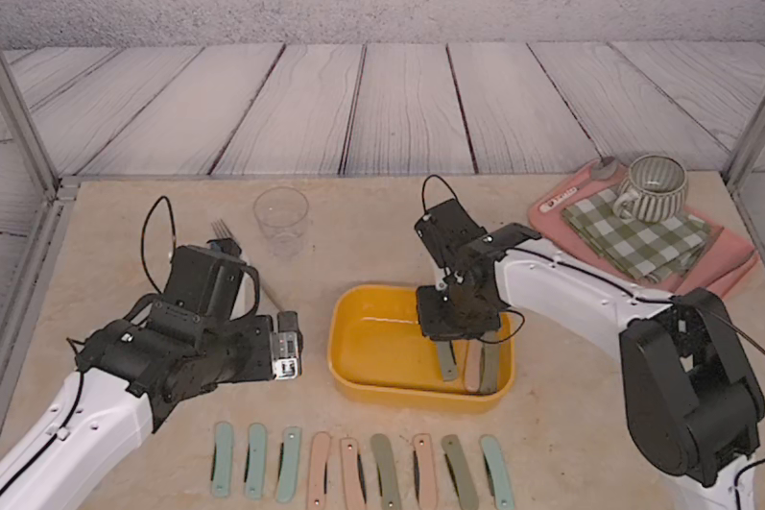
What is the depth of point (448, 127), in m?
1.200
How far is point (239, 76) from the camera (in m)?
1.117
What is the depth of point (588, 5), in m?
1.034
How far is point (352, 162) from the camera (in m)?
1.250
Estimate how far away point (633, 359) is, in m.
0.559
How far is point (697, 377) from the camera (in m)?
0.589
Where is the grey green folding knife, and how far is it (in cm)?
(461, 474), 90.3 cm
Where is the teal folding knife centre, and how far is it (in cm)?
(497, 477), 89.2 cm
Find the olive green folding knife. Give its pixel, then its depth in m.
(389, 487), 0.890 m
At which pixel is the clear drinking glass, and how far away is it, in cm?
(282, 228), 114.7 cm
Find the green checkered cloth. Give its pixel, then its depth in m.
(652, 252), 1.120 m
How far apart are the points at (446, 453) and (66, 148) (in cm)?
79.4
